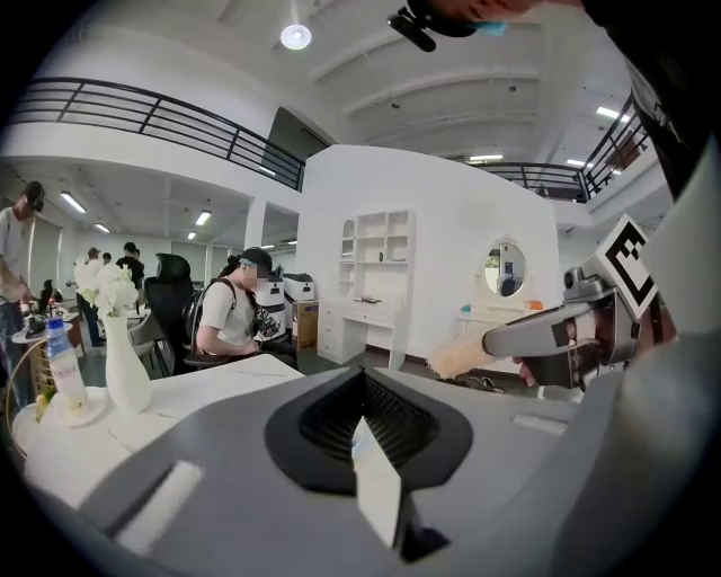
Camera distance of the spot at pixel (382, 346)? 231.0 cm
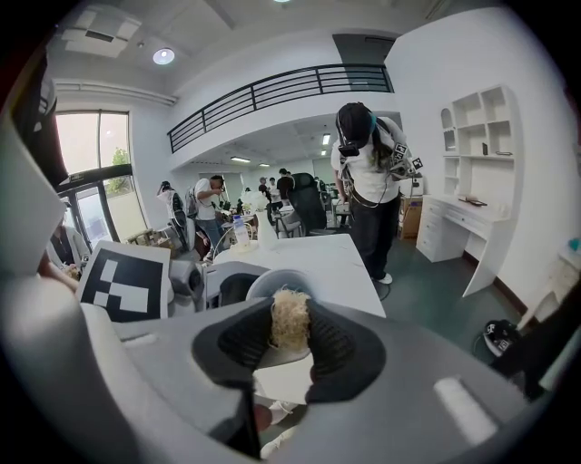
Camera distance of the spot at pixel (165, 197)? 275.9 cm
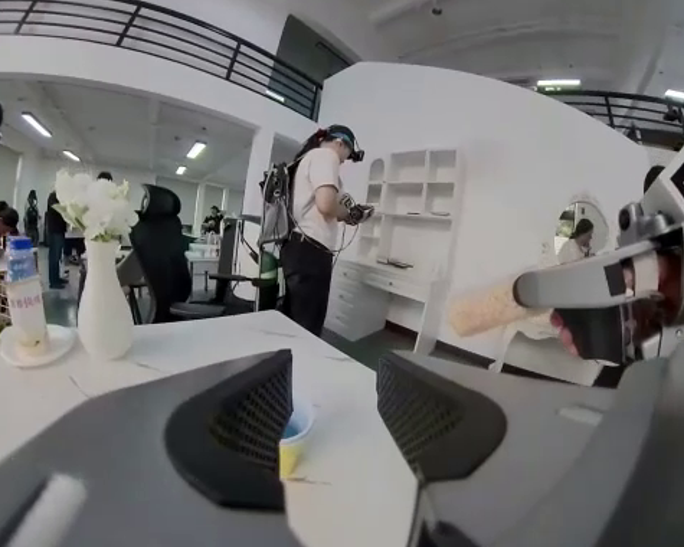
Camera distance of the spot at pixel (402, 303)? 235.7 cm
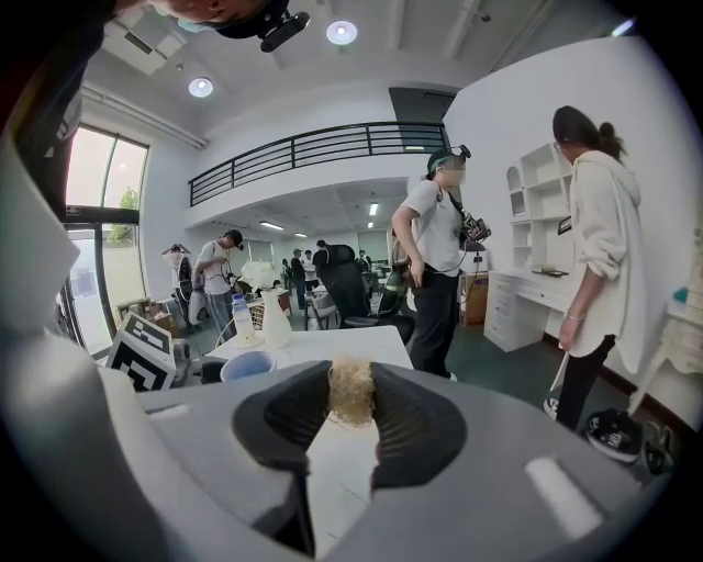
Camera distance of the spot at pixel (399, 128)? 268.2 cm
